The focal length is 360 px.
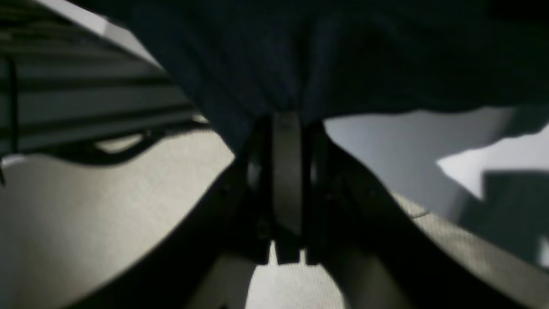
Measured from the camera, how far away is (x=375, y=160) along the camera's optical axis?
25.4 cm

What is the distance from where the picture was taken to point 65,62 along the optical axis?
29.5cm

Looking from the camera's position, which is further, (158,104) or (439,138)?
(158,104)

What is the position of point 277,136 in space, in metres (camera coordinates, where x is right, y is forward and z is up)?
(0.001, 0.099, 0.005)

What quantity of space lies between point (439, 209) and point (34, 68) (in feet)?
1.020

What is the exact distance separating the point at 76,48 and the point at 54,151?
0.092m

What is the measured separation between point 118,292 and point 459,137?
22.6 cm

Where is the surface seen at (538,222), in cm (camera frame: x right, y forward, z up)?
(16.8, 21.6, -4.3)

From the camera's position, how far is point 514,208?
0.220m

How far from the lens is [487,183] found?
224 millimetres

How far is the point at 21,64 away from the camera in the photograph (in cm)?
26.5

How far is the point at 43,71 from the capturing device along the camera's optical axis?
0.277 metres

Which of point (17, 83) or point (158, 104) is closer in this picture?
point (17, 83)

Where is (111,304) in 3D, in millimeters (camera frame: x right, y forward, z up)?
(-23, 52, -22)

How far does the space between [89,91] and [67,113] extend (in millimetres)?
25

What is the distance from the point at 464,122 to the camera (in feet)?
0.729

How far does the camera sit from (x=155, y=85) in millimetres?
372

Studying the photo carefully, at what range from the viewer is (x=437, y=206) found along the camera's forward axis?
241 millimetres

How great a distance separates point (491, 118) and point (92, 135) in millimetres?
323

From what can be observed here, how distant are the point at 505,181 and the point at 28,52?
35.0cm
